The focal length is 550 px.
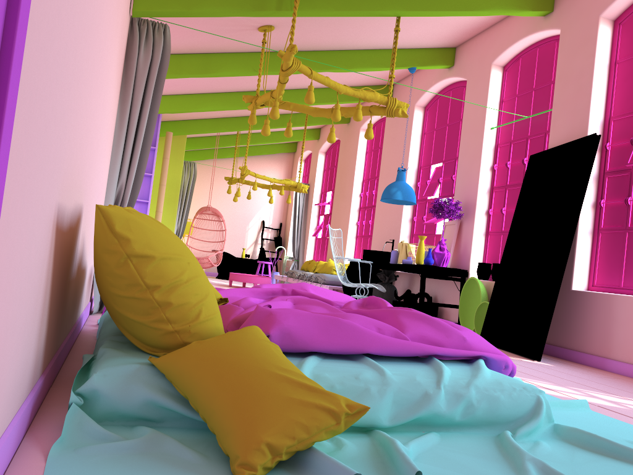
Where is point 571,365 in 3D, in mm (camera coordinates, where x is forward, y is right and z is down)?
(5112, 2378, 1131)

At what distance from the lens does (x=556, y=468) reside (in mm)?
2012

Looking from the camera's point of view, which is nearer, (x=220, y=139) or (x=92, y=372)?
(x=92, y=372)

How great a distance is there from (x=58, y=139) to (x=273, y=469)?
3.97ft

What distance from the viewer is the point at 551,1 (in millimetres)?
6272

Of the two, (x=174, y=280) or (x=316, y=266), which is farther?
(x=316, y=266)

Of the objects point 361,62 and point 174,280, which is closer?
point 174,280

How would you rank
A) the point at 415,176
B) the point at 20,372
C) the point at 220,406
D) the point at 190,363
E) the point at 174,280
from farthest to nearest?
the point at 415,176 > the point at 174,280 > the point at 190,363 > the point at 220,406 > the point at 20,372

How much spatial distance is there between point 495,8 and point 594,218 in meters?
2.52

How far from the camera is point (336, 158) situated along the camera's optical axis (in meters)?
13.2

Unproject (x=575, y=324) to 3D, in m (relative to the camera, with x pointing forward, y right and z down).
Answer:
(5.41, 2.55, 0.80)

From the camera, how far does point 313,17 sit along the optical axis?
6.25 meters

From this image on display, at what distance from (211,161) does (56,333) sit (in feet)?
43.5

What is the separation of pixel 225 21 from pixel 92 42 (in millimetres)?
4090

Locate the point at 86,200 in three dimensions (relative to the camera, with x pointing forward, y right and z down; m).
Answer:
(3.02, -1.26, -0.24)

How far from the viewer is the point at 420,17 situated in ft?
22.0

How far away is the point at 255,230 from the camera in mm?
15649

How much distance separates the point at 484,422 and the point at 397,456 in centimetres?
77

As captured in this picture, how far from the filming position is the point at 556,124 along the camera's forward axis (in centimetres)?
602

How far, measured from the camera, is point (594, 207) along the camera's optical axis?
18.4 feet

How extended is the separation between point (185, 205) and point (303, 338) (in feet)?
36.8

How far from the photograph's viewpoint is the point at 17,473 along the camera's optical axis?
1441 millimetres

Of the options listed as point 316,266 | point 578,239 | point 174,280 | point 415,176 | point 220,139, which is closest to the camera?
point 174,280
